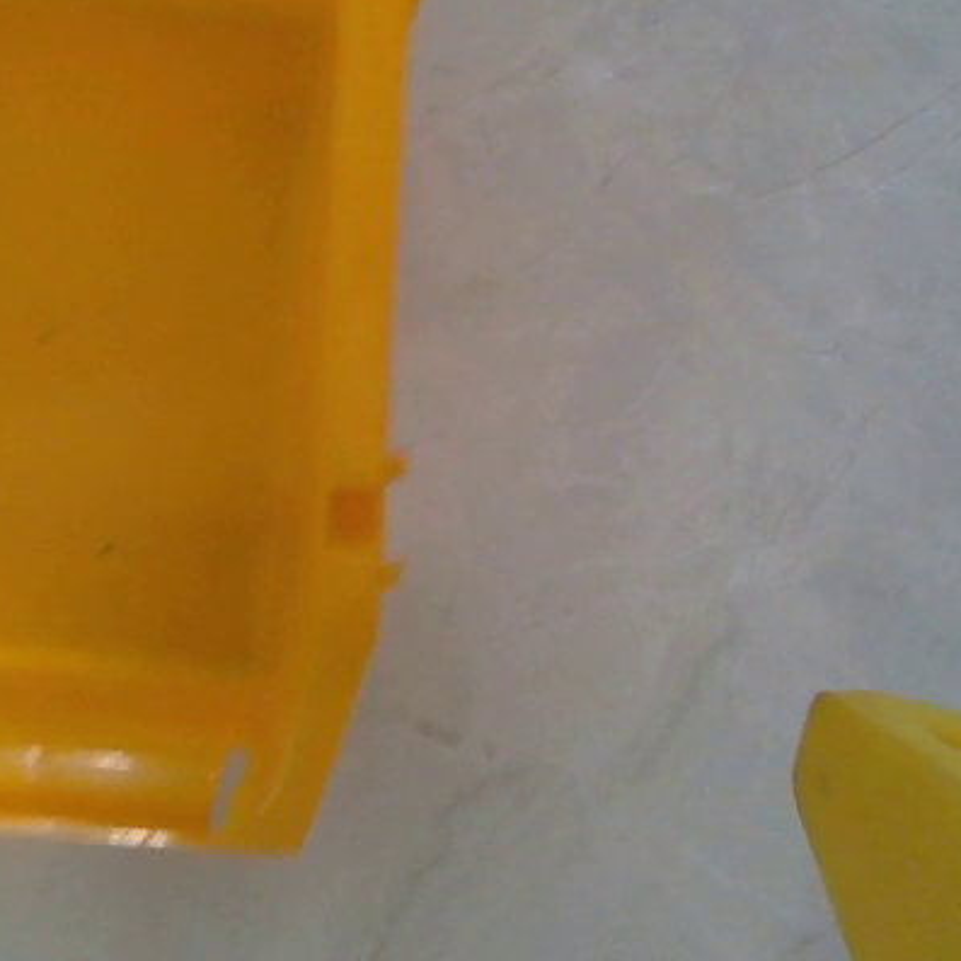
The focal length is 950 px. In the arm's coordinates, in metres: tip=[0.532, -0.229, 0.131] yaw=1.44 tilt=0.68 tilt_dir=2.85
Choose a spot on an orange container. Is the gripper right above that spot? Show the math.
Orange container: pixel (22, 284)
Where the gripper would land: (321, 705)
Error right in the image: about -0.056 m
Error up in the image: about 0.077 m
Image right, in the arm's axes = (cos(yaw), sin(yaw)) = (cos(1.44), sin(1.44)) = (0.130, 0.991)
Image up, in the arm's axes = (-sin(yaw), cos(yaw)) = (-0.991, 0.130)
Move = error right * image right + error up * image up = -0.056 * (0.130, 0.991) + 0.077 * (-0.991, 0.130) = (-0.084, -0.045) m
New position = tip + move = (0.532, -0.229) + (-0.084, -0.045) = (0.448, -0.274) m
Length of the move = sqrt((-0.084)^2 + (-0.045)^2) = 0.095 m
Lined up (within 0.02 m)? 0.095 >= 0.02, so no
